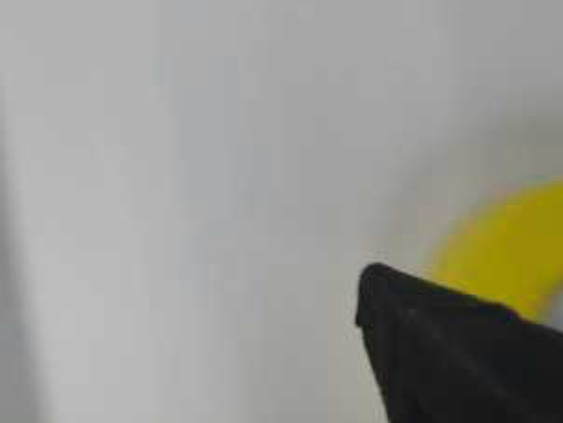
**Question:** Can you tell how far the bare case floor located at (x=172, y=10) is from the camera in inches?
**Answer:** Close to 10.1 in.

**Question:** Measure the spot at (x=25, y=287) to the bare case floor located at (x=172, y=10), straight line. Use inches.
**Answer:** They're about 2.6 in apart.

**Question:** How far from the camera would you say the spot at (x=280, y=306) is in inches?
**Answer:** The spot at (x=280, y=306) sits about 10.1 in away.

